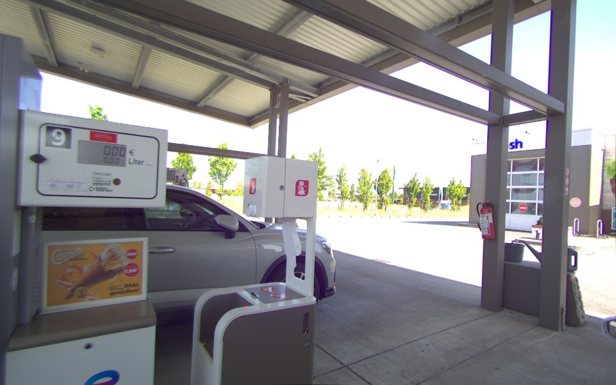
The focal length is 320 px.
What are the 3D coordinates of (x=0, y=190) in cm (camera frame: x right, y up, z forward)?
(-119, 2, 121)

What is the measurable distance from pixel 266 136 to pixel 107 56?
29.1 feet

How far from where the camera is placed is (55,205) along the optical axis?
127 centimetres

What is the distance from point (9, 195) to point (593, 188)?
741 inches

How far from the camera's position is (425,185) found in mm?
42886

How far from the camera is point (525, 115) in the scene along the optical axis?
4003mm

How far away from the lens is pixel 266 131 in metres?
10.2

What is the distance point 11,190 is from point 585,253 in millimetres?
11714

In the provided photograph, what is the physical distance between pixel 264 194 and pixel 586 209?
16.7m

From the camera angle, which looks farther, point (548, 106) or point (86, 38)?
point (548, 106)

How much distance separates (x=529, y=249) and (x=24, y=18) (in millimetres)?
5279

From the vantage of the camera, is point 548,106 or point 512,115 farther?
point 512,115

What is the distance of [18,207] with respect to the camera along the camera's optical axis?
1.23 meters

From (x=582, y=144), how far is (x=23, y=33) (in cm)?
1787

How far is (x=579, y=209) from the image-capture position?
44.6 feet

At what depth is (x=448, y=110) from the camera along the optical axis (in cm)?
383

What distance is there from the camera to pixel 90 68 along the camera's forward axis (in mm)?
1324

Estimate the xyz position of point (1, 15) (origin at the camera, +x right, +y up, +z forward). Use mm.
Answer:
(-1113, 622, 1137)

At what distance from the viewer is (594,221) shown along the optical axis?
46.6 ft

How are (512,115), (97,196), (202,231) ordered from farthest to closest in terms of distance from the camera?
(512,115), (202,231), (97,196)

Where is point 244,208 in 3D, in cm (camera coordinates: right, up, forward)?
(-41, -8, 200)

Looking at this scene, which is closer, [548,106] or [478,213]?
[548,106]

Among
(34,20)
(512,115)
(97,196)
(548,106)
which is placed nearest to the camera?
(97,196)
